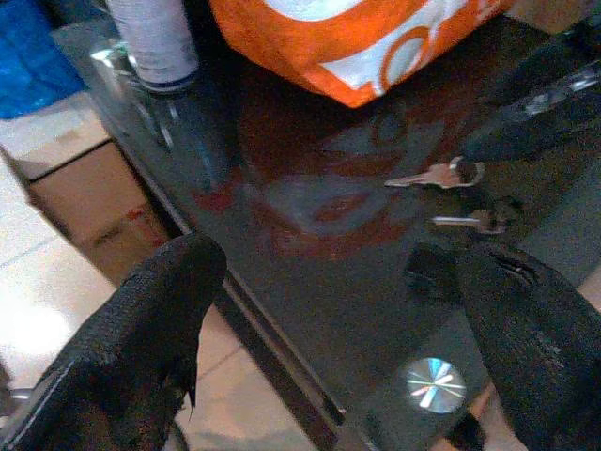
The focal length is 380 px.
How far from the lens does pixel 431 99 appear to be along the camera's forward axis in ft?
1.069

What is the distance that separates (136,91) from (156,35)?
6.6 centimetres

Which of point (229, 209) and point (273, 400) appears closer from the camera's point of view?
point (229, 209)

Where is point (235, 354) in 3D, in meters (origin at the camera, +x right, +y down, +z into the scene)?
(-0.141, 0.272, 0.805)

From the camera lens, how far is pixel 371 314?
226 mm

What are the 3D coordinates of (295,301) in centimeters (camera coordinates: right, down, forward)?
(-0.4, 4.6, 23.5)

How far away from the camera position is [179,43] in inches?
13.16

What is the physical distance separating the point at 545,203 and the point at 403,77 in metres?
0.155

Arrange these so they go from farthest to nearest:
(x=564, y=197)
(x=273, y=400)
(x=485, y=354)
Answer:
(x=273, y=400)
(x=564, y=197)
(x=485, y=354)

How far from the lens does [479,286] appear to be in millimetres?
88

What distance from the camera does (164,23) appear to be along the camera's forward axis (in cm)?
31.4

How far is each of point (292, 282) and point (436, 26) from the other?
236mm

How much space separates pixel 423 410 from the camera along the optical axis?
197 millimetres

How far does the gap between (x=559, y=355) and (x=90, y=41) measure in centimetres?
51.1

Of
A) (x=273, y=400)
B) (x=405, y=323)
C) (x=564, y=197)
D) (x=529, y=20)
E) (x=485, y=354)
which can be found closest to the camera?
(x=485, y=354)

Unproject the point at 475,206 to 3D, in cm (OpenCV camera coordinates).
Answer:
(11.8, -1.3, 25.8)

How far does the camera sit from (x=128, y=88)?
0.367 meters

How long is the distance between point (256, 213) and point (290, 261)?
0.047 meters

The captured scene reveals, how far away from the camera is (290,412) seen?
0.735 m

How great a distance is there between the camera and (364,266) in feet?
0.796

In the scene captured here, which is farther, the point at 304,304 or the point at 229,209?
the point at 229,209

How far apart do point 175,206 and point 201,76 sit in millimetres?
145
